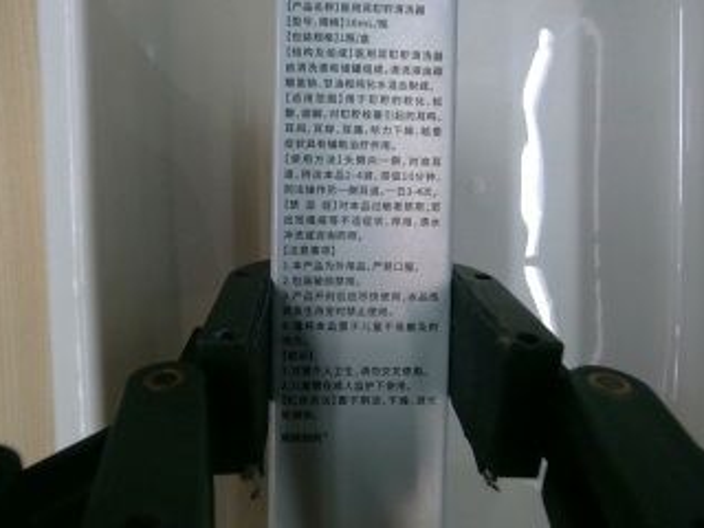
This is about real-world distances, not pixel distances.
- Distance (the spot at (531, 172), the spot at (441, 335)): 5 inches
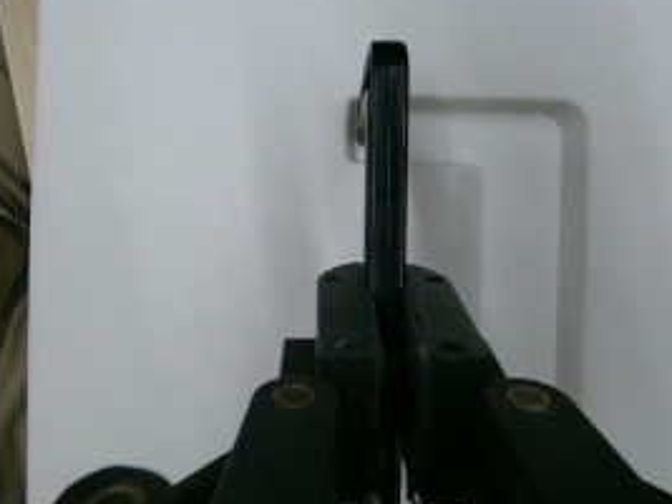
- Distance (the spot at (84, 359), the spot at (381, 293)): 6 inches
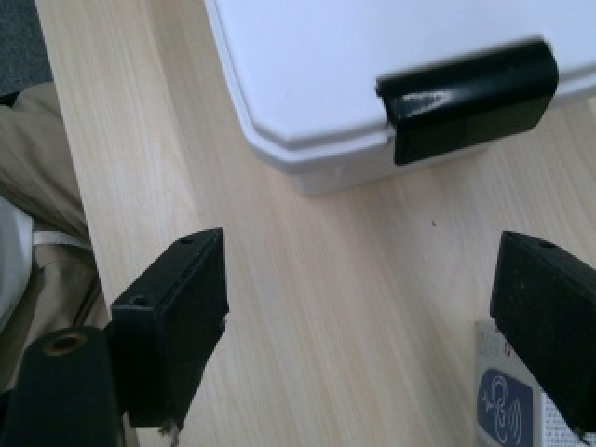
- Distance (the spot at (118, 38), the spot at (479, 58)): 11 inches
